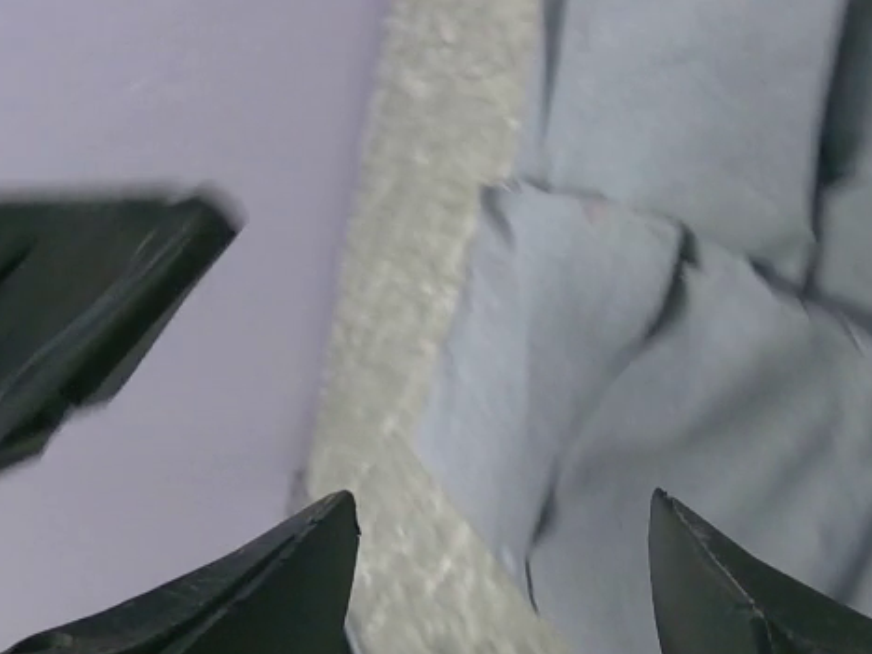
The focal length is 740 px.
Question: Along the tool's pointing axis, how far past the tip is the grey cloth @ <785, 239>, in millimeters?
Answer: Roughly 111 mm.

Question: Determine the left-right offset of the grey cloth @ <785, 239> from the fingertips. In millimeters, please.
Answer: 86 mm right.

